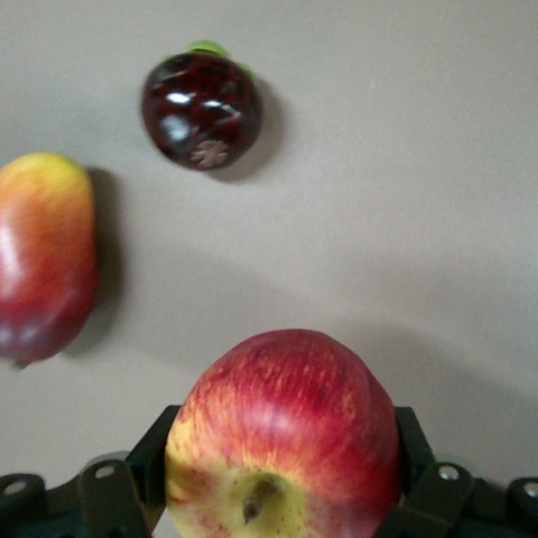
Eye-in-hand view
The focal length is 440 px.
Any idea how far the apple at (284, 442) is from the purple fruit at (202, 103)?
16.2 centimetres
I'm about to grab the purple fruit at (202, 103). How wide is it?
5.8 centimetres
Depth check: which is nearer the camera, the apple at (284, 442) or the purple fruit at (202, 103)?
the apple
